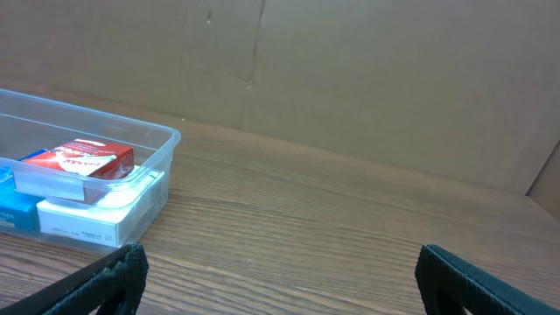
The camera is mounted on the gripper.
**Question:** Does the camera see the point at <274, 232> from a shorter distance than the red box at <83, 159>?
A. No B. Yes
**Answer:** A

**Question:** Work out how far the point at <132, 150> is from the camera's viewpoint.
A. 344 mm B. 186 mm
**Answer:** A

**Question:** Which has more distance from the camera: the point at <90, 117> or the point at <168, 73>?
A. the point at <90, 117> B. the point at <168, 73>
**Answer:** B

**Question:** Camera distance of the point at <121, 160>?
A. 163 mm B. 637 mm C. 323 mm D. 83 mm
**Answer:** C

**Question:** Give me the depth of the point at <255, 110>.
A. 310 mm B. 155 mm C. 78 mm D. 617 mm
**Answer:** D

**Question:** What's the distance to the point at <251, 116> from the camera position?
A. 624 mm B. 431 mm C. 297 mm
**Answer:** A

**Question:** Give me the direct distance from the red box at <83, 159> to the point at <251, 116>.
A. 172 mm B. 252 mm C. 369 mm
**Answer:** C

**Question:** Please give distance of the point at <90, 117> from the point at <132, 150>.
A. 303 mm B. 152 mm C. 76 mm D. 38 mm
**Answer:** C

